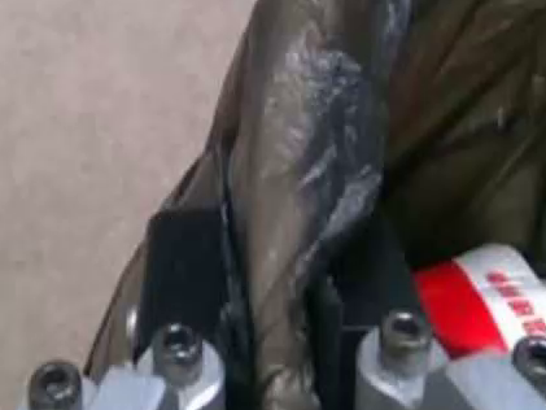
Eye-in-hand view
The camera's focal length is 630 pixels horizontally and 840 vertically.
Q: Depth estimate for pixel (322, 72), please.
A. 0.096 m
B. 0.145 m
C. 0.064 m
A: B. 0.145 m
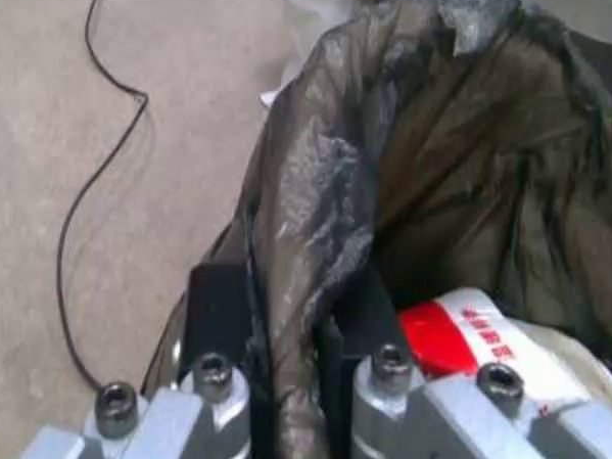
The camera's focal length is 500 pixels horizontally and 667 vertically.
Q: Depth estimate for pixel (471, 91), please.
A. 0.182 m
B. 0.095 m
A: A. 0.182 m
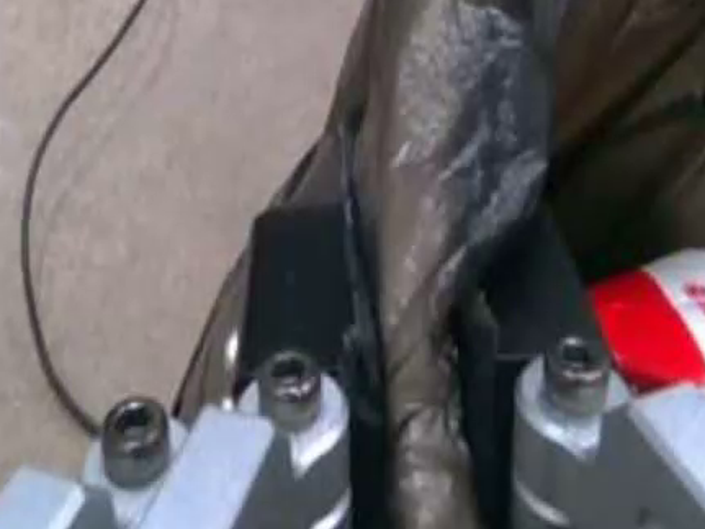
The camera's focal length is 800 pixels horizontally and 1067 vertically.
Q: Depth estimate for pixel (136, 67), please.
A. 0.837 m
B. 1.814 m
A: A. 0.837 m
